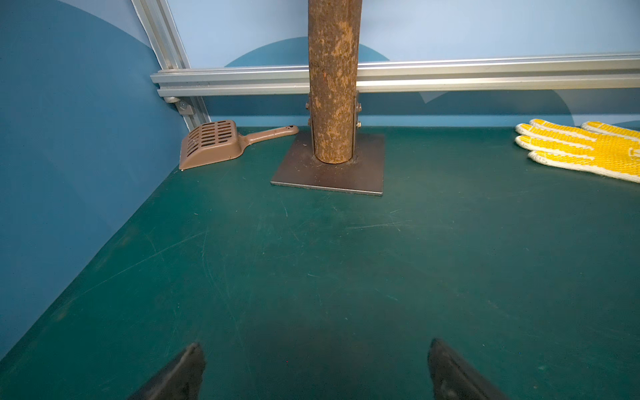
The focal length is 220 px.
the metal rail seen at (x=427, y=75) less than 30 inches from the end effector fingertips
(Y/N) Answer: Y
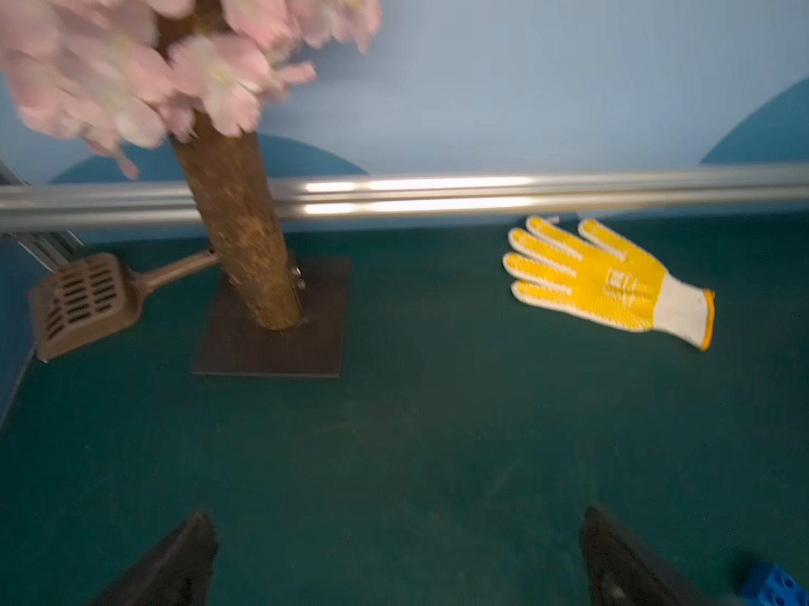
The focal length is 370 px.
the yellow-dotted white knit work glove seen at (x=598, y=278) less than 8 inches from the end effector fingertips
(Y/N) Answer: N
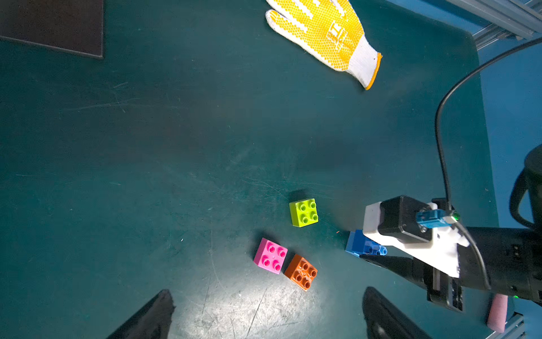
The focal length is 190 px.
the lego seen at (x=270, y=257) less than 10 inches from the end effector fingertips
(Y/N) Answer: Y
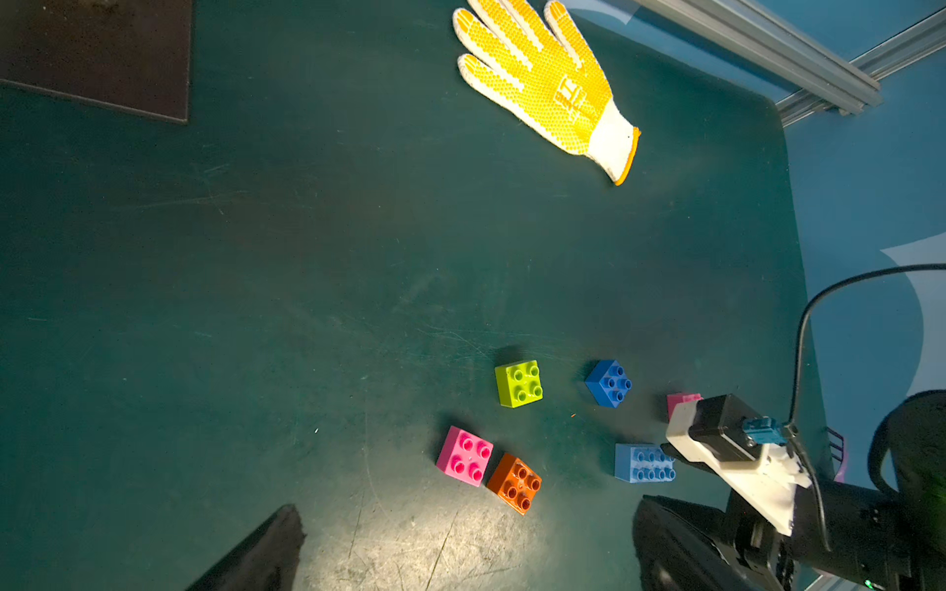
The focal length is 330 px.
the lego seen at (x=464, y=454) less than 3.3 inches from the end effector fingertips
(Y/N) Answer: N
